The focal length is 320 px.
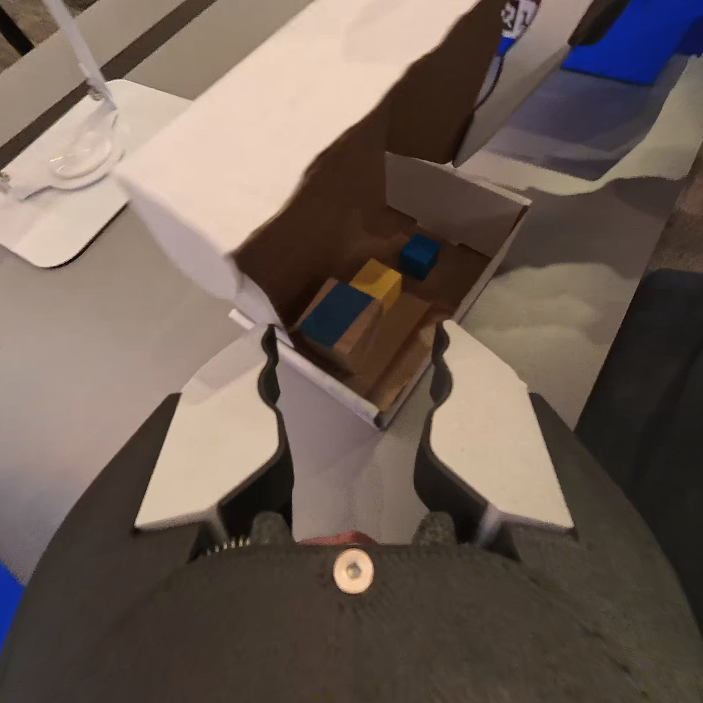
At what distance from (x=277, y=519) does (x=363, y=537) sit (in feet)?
0.47

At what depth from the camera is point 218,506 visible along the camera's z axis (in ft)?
0.20

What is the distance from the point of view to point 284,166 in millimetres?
78

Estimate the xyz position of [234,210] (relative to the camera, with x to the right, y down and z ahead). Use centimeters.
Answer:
(-2.7, -3.3, 7.5)

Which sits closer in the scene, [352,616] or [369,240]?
[352,616]

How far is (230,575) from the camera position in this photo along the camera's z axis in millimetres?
49

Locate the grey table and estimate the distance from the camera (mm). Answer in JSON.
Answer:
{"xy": [78, 360], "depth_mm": 252}

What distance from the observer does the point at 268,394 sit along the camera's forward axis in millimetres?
97

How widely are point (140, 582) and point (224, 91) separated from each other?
0.11 metres

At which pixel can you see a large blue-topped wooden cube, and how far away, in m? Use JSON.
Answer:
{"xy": [337, 318], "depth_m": 0.184}

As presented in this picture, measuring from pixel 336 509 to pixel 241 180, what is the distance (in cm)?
17.7

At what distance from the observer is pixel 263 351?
0.11 m

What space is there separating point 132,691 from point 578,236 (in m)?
0.30

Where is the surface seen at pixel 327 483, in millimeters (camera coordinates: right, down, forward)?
(-15, 81, 196)

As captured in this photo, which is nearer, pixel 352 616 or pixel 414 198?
pixel 352 616

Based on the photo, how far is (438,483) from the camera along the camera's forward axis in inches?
2.71

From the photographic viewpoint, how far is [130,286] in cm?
27.1

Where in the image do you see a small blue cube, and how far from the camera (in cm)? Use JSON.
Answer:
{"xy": [419, 255], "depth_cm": 21.9}

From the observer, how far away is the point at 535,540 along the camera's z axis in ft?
0.18

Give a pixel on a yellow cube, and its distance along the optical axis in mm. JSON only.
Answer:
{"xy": [381, 283], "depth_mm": 203}

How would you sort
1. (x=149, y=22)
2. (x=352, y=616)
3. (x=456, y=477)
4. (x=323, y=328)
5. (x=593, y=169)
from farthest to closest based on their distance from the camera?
(x=149, y=22), (x=593, y=169), (x=323, y=328), (x=456, y=477), (x=352, y=616)
